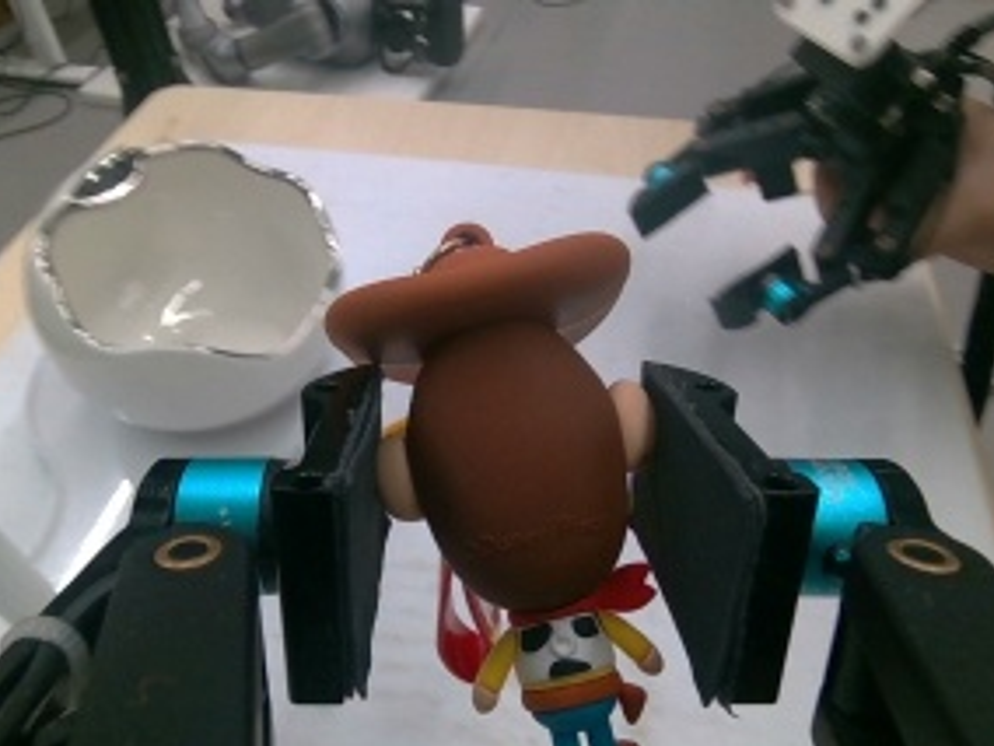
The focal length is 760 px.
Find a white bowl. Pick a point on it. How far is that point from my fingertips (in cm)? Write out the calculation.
Where the fingertips would meet: pixel (509, 470), depth ≈ 11.4 cm
White bowl: pixel (183, 267), depth ≈ 37.2 cm
Forward = object depth - fingertip depth = 37.2 - 11.4 = 25.8 cm
Right of the fingertips ≈ -13.8 cm
Down from the fingertips ≈ -8.2 cm
Straight-line distance = √(forward² + right² + down²) = √(25.8² + (-13.8)² + (-8.2)²) = 30.4 cm
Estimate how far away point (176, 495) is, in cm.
8.6
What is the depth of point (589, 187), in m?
0.500
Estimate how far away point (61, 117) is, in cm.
185.5
